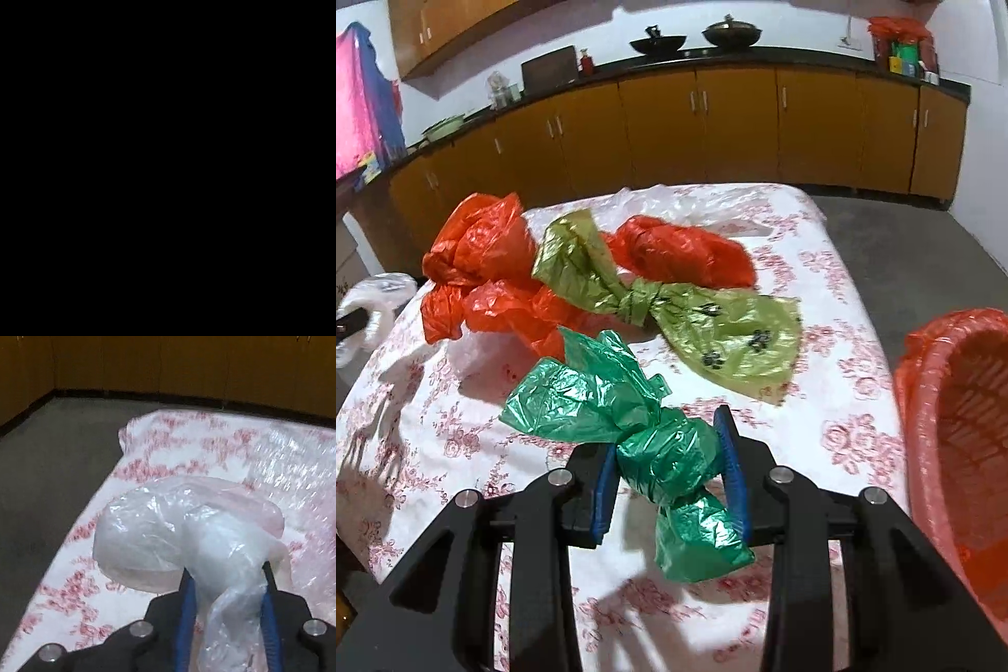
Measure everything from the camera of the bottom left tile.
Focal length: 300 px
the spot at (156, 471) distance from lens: 13.0 inches
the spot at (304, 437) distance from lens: 14.8 inches
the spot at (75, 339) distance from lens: 62.5 inches
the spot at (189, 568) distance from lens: 4.6 inches
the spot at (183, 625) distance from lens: 3.4 inches
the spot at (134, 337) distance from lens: 59.1 inches
